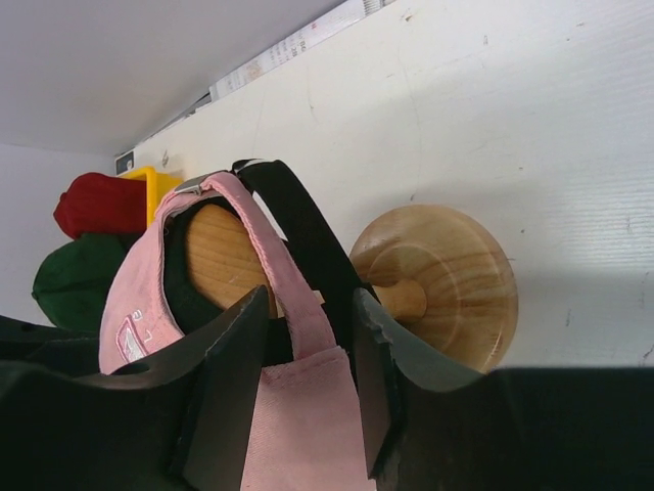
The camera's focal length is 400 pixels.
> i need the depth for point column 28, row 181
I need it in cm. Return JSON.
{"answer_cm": 81.9}
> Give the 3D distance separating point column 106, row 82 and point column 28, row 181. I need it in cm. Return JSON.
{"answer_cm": 39.3}
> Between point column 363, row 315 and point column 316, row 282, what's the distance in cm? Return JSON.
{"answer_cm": 5.2}
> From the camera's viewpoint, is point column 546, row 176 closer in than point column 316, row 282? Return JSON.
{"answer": false}
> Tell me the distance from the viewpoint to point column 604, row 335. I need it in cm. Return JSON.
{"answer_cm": 25.2}
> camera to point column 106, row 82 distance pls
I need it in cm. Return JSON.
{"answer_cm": 58.1}
